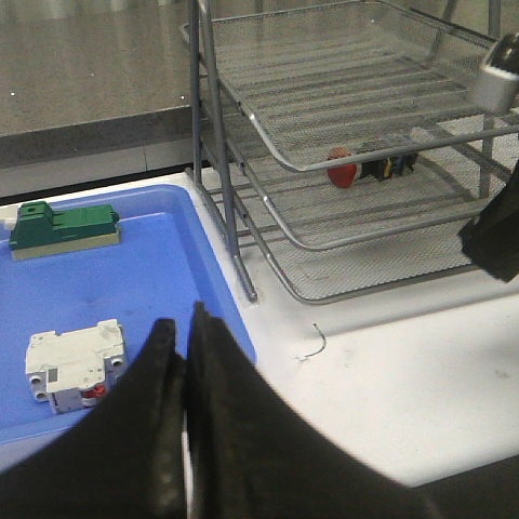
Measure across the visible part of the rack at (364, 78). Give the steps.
Physical size ≈ 32.1 cm
Edge pixels: (194, 151), (492, 151)
Size in the image = 492 - 194 = 298 px
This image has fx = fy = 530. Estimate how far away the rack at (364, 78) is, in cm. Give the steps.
Distance = focal length · physical size / size in the image = 530 · 32.1 / 298 = 57.1 cm
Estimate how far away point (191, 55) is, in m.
0.562
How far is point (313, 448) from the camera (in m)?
0.070
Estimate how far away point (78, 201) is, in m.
0.638
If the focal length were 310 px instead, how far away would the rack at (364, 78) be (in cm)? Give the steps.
Distance = focal length · physical size / size in the image = 310 · 32.1 / 298 = 33.4 cm
